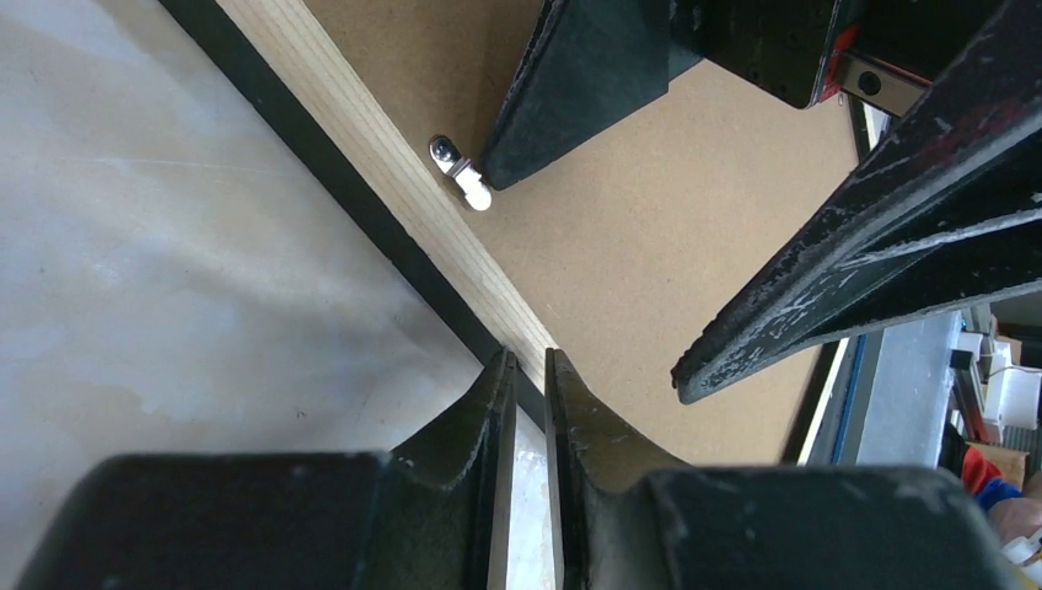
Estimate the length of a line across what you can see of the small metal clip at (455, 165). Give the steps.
Real span ≈ 2.4 cm
Edges: (432, 138), (489, 206)
Span in pixels = √((489 − 432)² + (206 − 138)²) = 89 px
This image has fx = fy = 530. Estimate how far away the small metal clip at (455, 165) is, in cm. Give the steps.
Depth = focal length × real span ÷ span in pixels = 530 × 2.4 ÷ 89 = 14.3 cm
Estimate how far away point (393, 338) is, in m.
0.14
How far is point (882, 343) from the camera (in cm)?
50.5
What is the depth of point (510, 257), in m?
0.16
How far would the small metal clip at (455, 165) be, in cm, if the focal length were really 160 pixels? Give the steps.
Depth = focal length × real span ÷ span in pixels = 160 × 2.4 ÷ 89 = 4.3 cm
